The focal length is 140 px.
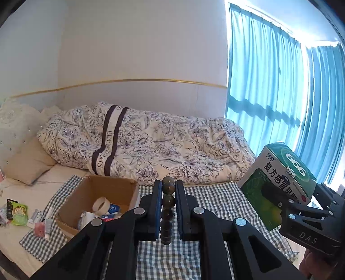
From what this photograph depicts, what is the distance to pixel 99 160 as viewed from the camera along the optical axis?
0.672 m

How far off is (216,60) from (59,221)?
167.7cm

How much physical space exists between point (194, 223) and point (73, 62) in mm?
1920

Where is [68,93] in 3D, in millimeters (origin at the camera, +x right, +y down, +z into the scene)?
(-1260, -602, 1265)

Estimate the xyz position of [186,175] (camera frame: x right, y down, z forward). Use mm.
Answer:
(71, 179, 689)

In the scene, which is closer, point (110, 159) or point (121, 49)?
point (110, 159)

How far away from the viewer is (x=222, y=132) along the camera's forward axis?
0.903 m

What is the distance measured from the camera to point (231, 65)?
4.286 feet

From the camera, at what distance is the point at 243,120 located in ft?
5.093

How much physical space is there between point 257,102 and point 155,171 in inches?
60.28

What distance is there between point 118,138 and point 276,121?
1994 millimetres

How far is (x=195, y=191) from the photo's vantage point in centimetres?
64.7

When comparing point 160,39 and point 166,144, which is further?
point 160,39

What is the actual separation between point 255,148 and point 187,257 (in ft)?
5.758

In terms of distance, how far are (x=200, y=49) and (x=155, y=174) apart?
1296mm

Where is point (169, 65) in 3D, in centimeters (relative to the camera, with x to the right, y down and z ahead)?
(-2.5, -75.6, 126.9)

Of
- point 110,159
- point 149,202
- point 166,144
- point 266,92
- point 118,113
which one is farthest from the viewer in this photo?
point 266,92

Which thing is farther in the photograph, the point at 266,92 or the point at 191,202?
the point at 266,92

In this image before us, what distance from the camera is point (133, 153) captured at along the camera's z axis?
822 mm

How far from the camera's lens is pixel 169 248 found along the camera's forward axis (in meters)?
0.350

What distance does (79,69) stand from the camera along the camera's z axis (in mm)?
1204

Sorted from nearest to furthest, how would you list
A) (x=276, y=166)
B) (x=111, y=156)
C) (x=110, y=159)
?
1. (x=276, y=166)
2. (x=110, y=159)
3. (x=111, y=156)

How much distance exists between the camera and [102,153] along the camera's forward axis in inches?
29.72
